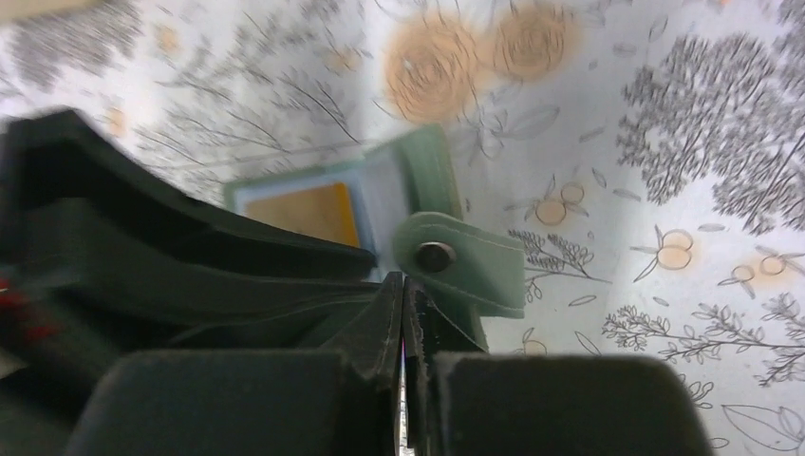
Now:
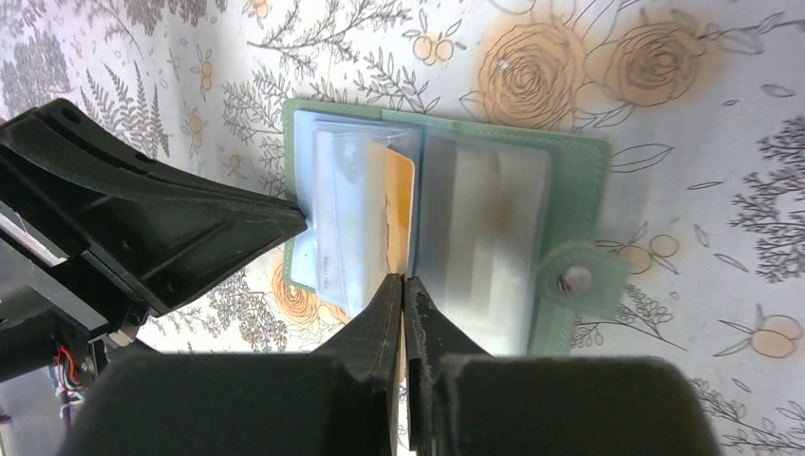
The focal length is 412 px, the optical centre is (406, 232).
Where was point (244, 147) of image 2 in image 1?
hidden
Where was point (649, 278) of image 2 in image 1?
[568, 225]
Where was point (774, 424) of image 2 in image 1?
[693, 328]
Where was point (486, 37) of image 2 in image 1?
[389, 44]
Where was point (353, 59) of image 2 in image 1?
[269, 82]
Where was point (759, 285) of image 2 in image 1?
[652, 209]
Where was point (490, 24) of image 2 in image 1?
[390, 33]
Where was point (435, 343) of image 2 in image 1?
on the gripper
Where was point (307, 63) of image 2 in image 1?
[224, 94]
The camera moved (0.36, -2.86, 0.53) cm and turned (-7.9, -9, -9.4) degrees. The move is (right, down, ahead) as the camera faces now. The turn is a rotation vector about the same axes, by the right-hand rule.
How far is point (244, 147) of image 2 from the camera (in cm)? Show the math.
Same point in image 1: hidden, so can't triangulate
Depth by eye ≈ 24.4 cm
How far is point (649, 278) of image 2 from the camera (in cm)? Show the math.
Same point in image 1: (568, 225)
Lens distortion: small
Without the rotation = (568, 225) rotated by (7.9, 9, 9.4) degrees = (654, 200)
Shift in y = 200 − 278 = -78 px
Pixels from centre = 200 − 232 = -32 px
Depth = (focal length × move down − pixels from centre × move ahead) / shift = (412 × (-2.86) − (-32) × 0.53) / (-78) = (-1178.32 − (-16.96)) / (-78) = -1161.36 / (-78) = 14.9 cm
